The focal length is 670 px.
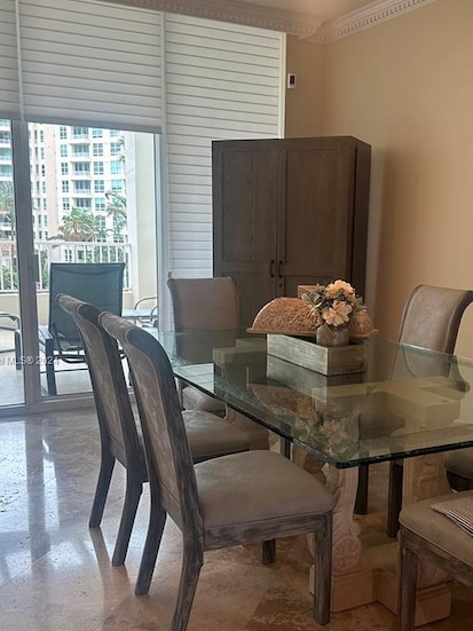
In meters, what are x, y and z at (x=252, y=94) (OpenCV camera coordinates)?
(0.12, -1.62, 5.05)

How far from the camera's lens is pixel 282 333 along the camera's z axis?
2838mm

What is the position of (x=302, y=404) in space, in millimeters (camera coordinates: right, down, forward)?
(219, 294, 2173)

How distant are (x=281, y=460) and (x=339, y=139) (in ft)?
8.89

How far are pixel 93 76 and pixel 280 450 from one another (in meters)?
2.86

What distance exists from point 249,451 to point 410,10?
3.21m

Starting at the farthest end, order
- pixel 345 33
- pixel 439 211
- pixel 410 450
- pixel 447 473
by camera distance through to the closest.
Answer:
1. pixel 345 33
2. pixel 439 211
3. pixel 447 473
4. pixel 410 450

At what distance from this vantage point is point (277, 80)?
5.09 meters

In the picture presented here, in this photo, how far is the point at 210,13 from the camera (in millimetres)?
4661

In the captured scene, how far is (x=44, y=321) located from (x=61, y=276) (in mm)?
370

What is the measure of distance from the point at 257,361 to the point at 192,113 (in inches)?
102

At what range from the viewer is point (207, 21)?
4.85m

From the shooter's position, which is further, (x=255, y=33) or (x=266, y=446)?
(x=255, y=33)

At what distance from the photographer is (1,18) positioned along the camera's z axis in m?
4.32

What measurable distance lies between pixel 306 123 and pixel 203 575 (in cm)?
369

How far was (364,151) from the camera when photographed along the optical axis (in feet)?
14.9

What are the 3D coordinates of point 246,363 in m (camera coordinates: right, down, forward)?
(0.05, 0.21, 2.85)

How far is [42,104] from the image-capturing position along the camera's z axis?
446cm

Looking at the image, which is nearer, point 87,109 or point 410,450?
point 410,450

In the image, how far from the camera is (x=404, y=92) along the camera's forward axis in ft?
14.4

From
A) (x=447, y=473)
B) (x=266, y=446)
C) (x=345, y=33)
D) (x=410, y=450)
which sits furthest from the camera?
(x=345, y=33)

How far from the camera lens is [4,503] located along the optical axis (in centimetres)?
317
